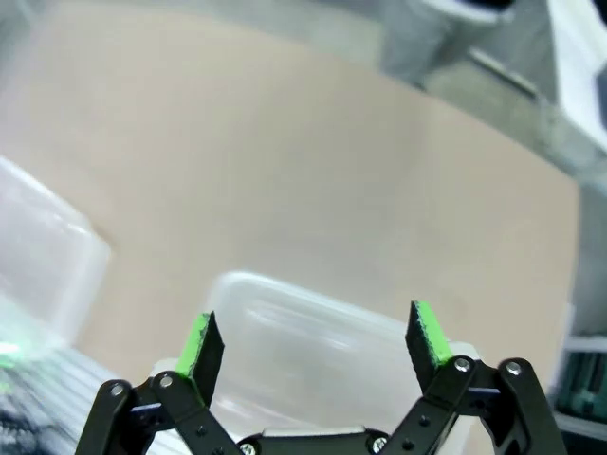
Q: Which is at less depth: the point at x=543, y=383 or the point at x=201, y=16? Format: JSON
A: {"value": "point at x=543, y=383"}
Q: Give me the depth of the point at x=32, y=124. (in cm) Format: JSON
A: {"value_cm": 48.8}
Q: Estimate the camera's range to the point at x=469, y=178. (in cm) Format: JSON
A: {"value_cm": 50.1}
Q: The point at x=202, y=231 is how far from the camera, in cm? Format: JSON
A: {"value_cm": 46.5}
Q: Estimate the distance from the camera to the point at x=99, y=102. (in cm) Format: JSON
A: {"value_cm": 49.9}
Q: Estimate how far from the lens the point at x=136, y=297 is. (in cm) Format: JSON
A: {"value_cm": 44.2}
